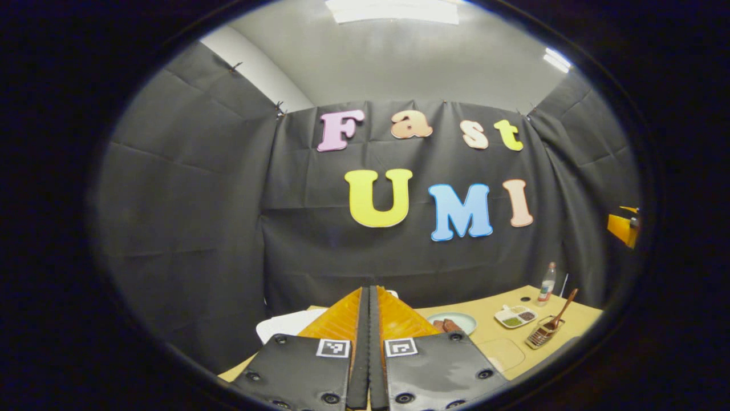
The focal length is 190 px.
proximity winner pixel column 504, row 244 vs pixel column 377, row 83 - Pixel column 504, row 244
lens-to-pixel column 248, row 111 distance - 79.9 cm
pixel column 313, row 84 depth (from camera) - 214.6 cm
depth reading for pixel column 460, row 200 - 86.5 cm
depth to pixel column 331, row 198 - 92.8 cm
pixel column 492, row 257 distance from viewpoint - 77.5 cm
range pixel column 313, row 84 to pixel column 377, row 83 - 99.1 cm
